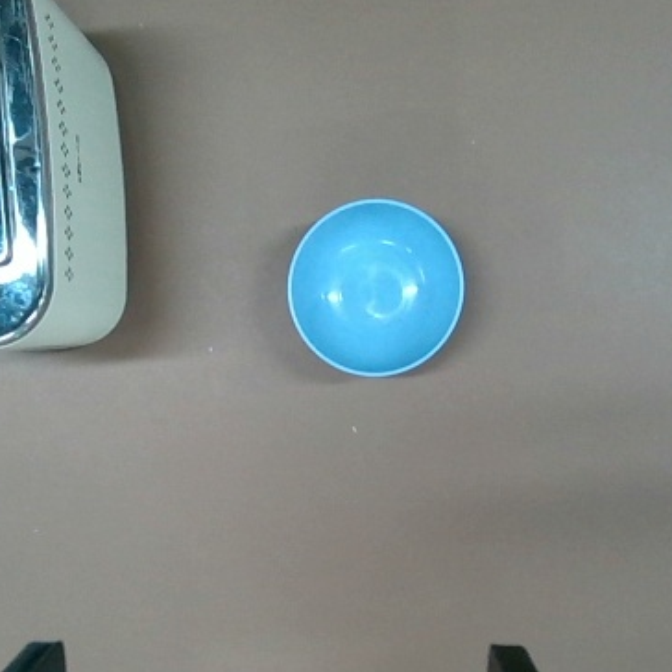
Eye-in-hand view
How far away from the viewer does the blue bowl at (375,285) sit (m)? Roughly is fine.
0.59 meters
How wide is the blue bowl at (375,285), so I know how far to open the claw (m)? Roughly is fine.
0.14 meters
